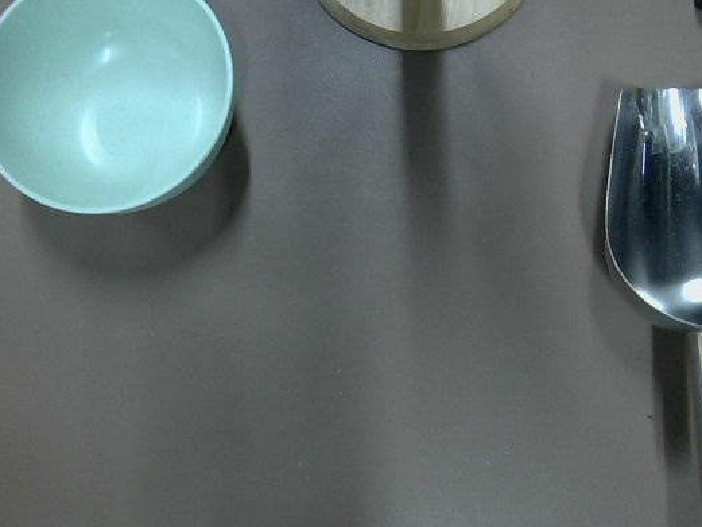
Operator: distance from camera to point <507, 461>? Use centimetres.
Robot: 33.6 cm
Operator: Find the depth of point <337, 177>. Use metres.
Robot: 0.363 m
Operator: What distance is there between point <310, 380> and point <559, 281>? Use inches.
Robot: 5.9 in
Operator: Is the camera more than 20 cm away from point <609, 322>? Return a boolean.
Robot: true
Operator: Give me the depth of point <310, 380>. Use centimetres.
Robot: 34.8 cm
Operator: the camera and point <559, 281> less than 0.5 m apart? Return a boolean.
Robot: true
